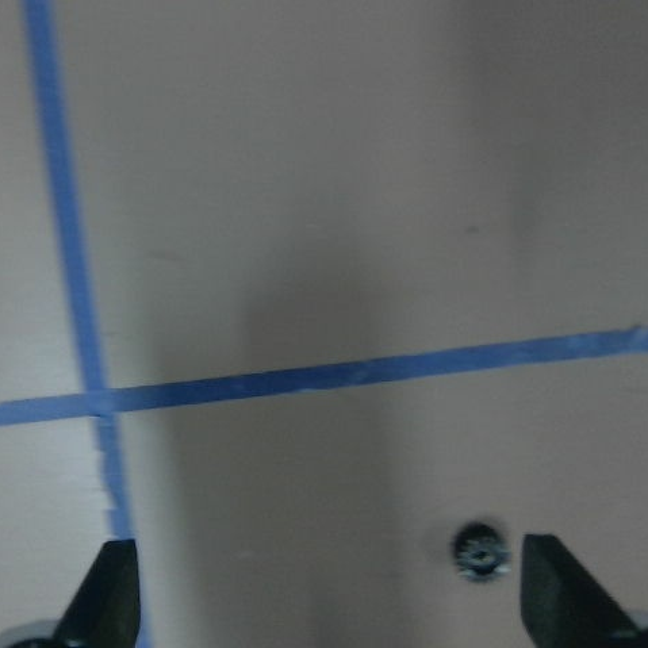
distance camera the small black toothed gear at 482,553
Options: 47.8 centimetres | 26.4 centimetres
26.4 centimetres
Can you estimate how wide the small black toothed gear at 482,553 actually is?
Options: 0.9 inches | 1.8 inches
0.9 inches
